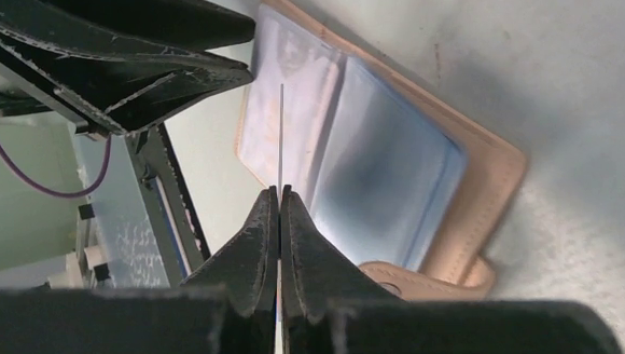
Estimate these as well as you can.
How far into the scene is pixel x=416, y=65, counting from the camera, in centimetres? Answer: ~16.8 cm
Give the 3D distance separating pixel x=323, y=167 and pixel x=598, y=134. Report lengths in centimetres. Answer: ~12.4 cm
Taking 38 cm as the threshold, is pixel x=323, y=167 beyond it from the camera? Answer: no
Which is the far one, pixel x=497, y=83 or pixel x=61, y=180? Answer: pixel x=61, y=180
